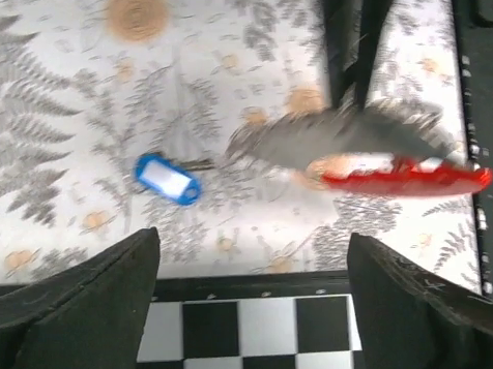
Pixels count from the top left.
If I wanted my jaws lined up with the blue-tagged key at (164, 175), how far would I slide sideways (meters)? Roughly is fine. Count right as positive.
-0.06
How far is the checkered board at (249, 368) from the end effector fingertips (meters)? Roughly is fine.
0.16
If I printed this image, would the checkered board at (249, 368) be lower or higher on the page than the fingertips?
lower
